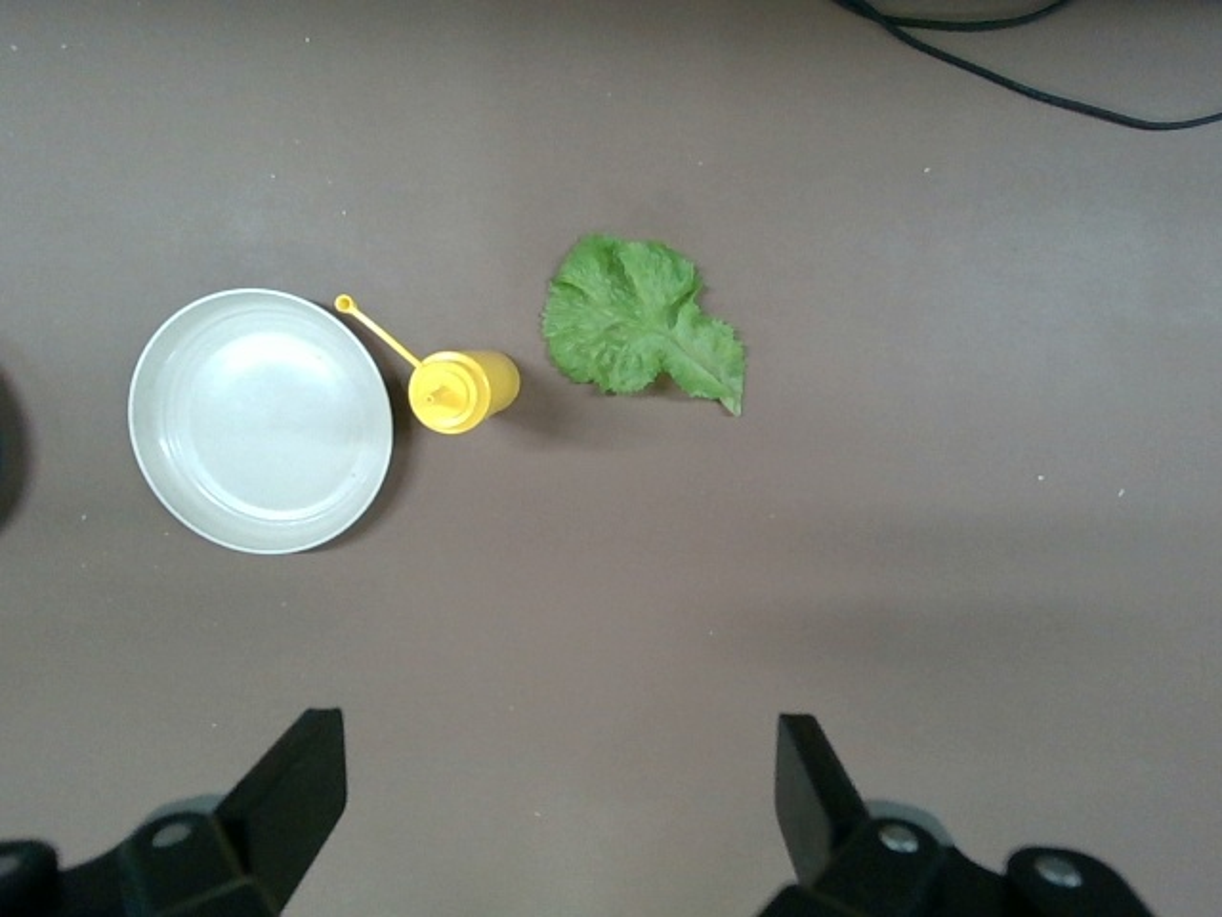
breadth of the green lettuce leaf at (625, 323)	14.3 centimetres
